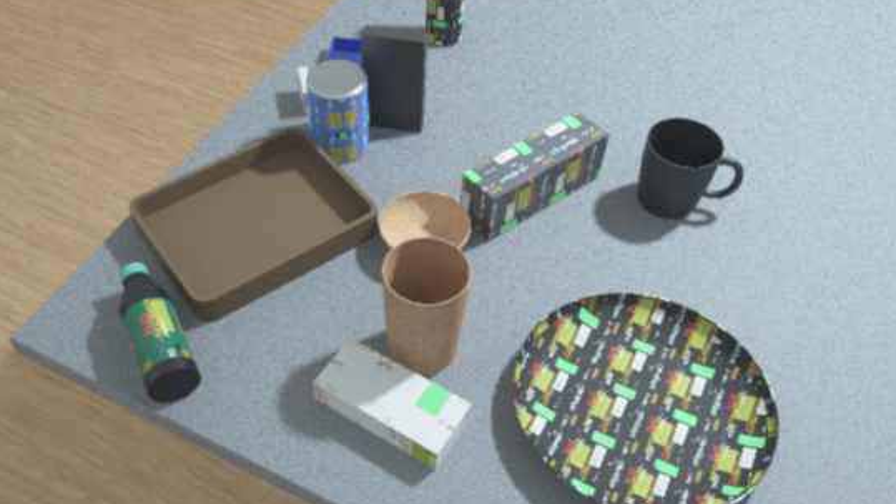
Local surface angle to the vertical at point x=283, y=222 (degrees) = 90
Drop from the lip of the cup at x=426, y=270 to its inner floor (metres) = 0.124
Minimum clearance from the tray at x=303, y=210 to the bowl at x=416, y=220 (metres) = 0.006
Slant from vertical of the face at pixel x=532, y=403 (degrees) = 66
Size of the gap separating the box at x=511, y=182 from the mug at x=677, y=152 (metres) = 0.042
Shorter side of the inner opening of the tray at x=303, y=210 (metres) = 0.173
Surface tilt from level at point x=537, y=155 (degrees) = 0
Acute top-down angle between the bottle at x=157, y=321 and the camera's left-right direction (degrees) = 62
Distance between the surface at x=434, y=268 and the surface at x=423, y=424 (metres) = 0.159
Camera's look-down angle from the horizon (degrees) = 49
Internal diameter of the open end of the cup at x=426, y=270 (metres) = 0.082
